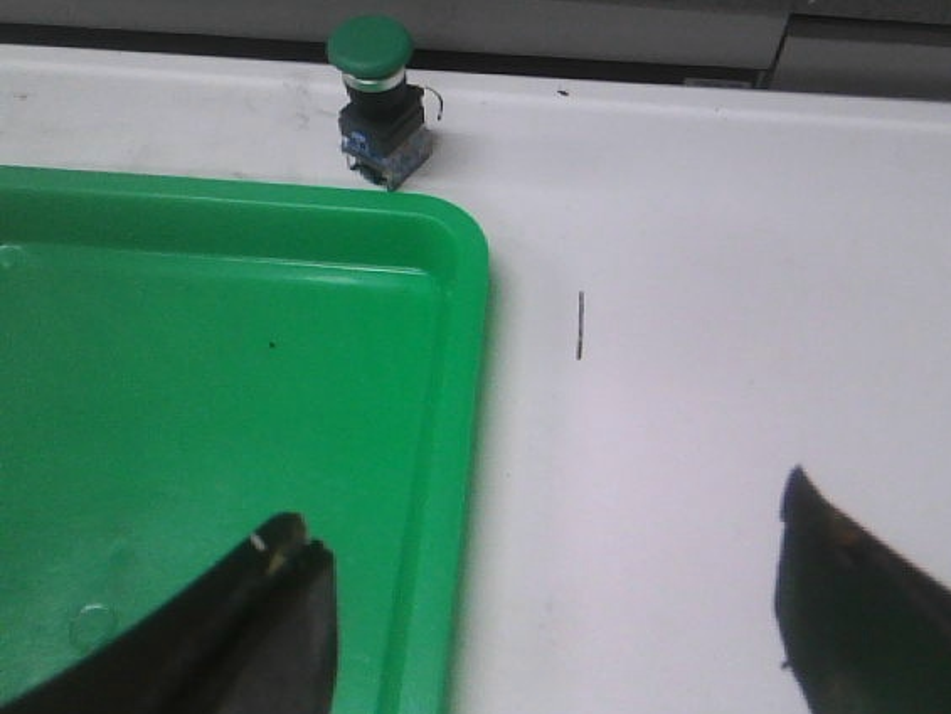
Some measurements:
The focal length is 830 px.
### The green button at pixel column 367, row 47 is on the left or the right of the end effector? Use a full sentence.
With the gripper as reference, the green button at pixel column 367, row 47 sits to the left.

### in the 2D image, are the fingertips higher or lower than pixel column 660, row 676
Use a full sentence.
In the 2D image, the fingertips appear higher than pixel column 660, row 676.

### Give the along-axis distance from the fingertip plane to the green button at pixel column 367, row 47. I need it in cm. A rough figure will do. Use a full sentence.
The along-axis distance from the fingertips to the green button at pixel column 367, row 47 works out to 29 cm.

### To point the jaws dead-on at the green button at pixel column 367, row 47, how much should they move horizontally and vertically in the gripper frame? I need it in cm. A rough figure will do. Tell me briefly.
Shift 8 cm left and 6 cm up.

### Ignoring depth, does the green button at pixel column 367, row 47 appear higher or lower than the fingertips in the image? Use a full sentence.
In the image, the green button at pixel column 367, row 47 appears higher than the fingertips.

